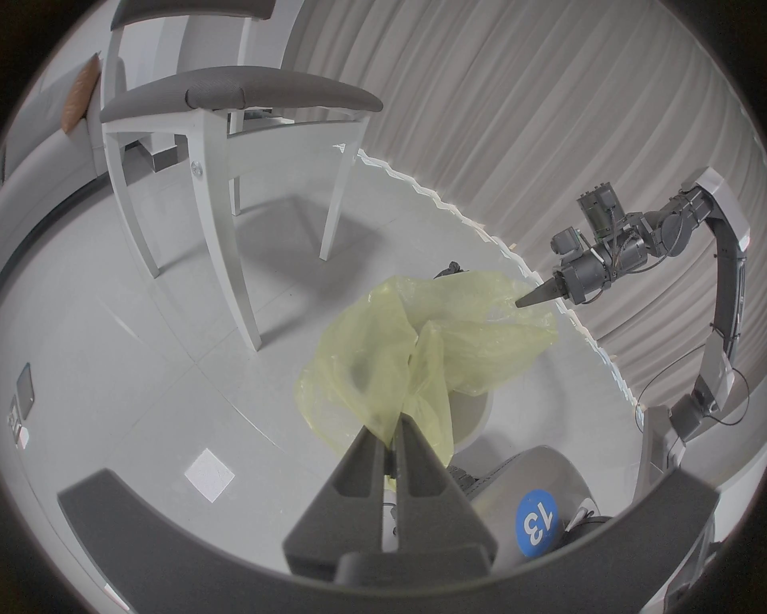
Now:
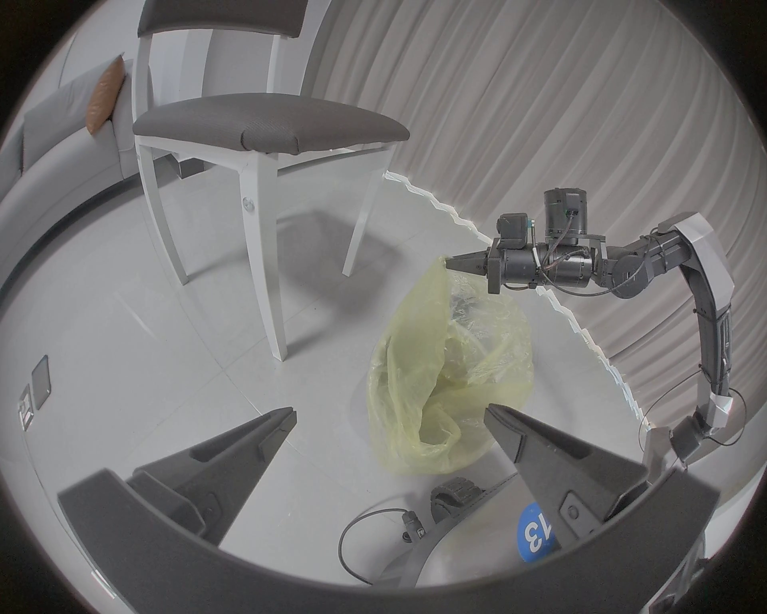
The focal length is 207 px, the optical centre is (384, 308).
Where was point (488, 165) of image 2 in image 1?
[470, 147]
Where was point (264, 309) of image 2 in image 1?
[227, 291]
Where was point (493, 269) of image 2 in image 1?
moved
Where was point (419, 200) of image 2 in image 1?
[401, 185]
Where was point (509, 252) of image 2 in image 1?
moved
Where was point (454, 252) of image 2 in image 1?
[437, 235]
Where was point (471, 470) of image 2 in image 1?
[462, 458]
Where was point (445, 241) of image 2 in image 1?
[427, 224]
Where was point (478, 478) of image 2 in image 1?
[470, 466]
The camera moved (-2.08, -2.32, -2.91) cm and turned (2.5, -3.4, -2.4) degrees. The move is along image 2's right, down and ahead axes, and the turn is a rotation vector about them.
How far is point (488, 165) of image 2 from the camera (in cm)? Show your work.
Match in image 1: (470, 147)
Lens distortion: too large to triangulate
Depth by eye ≈ 101.9 cm
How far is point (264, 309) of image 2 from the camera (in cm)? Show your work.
Match in image 1: (227, 291)
Lens distortion: too large to triangulate
Depth by eye ≈ 28.7 cm
